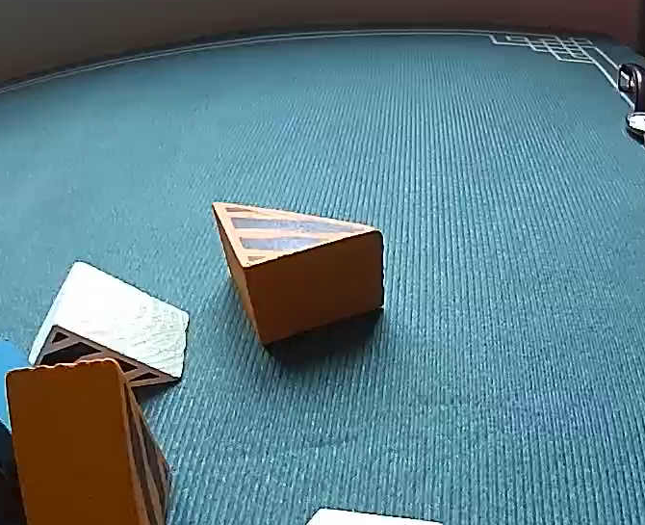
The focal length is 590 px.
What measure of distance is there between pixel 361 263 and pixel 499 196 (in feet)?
0.293

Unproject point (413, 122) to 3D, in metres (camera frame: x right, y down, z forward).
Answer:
(0.044, -0.072, 0.294)

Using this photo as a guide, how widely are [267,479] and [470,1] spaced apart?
45.9 centimetres

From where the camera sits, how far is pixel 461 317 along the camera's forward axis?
17.6cm

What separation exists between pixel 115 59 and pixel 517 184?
37.8 centimetres

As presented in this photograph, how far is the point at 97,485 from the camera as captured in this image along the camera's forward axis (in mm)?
114

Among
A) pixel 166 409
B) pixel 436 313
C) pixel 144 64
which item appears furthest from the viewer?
pixel 144 64

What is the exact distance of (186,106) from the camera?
1.133 ft

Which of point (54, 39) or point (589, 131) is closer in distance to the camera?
point (589, 131)

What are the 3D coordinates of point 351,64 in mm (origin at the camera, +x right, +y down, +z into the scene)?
(17, -132, 376)

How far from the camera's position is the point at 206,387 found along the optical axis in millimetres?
164

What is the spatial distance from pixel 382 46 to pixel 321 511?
355 millimetres

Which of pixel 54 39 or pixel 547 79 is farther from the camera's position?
pixel 54 39

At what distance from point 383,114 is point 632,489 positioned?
230mm

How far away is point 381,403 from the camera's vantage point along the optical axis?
0.502 feet

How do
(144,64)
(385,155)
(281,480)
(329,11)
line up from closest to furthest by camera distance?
(281,480), (385,155), (144,64), (329,11)

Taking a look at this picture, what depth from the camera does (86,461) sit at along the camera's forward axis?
0.115 m

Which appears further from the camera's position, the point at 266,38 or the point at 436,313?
the point at 266,38

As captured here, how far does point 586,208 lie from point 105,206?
206mm

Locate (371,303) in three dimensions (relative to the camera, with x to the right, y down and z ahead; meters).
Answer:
(0.015, 0.013, 0.180)

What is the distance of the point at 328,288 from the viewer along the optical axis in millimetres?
171

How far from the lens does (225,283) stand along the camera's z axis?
201mm

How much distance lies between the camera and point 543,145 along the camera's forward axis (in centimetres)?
26.8
